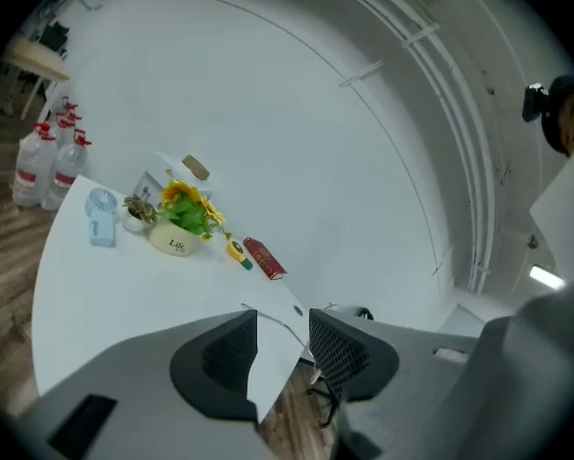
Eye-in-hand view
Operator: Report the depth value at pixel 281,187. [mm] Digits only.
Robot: 979
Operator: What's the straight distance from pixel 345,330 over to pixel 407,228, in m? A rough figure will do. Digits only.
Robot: 1.74
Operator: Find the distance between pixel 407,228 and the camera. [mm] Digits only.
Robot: 1296
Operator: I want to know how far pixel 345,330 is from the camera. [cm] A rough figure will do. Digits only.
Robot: 7
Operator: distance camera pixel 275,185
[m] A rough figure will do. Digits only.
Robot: 0.97
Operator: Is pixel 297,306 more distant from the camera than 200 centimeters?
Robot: No
